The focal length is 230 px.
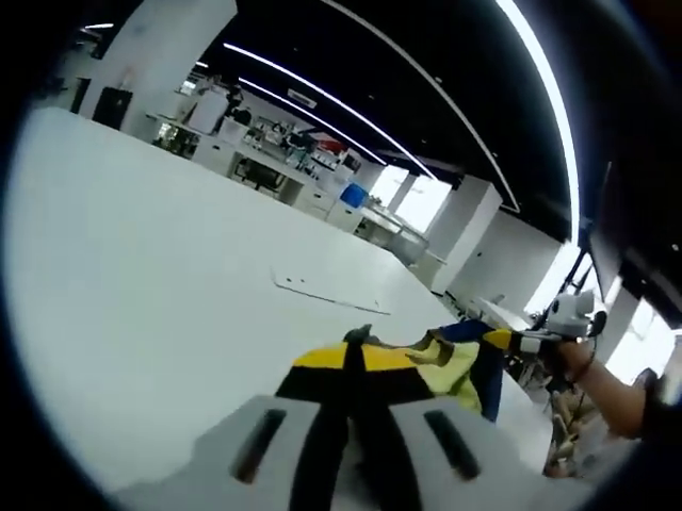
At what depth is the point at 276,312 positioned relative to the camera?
1.042ft

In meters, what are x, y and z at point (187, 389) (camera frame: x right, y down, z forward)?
(-0.149, 0.127, 0.132)

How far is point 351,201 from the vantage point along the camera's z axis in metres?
2.699

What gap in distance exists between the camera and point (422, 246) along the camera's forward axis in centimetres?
284.6

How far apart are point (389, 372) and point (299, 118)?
282.68 inches

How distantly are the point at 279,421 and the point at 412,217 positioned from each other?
6176 mm

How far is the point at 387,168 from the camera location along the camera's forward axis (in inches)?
236.79

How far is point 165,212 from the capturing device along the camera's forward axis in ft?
1.100

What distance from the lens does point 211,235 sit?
0.385 metres

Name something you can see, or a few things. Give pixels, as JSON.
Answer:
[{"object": "table", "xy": [139, 287]}]

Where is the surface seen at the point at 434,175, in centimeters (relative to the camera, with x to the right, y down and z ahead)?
(224.6, -201.5, 555.2)

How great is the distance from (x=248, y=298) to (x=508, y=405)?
2.151 feet

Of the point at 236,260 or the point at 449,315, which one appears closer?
the point at 236,260

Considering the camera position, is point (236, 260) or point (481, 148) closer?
point (236, 260)

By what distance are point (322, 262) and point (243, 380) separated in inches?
16.79

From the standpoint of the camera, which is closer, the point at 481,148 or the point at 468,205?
the point at 481,148

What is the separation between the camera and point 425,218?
18.380 feet

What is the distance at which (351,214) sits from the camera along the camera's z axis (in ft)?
8.406
